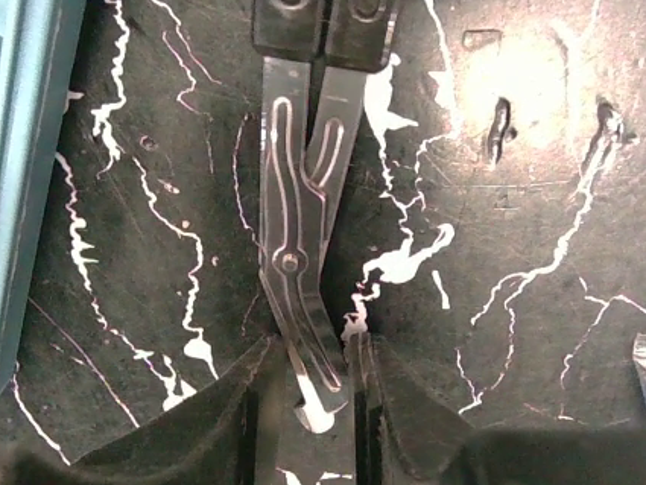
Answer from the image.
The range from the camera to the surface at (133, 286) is fourteen centimetres.
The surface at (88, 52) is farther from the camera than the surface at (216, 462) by five centimetres.
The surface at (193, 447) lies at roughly eight centimetres from the camera.
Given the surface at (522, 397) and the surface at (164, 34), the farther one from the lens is the surface at (522, 397).
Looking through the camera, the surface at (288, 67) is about eleven centimetres away.
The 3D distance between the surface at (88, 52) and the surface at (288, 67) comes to four centimetres.
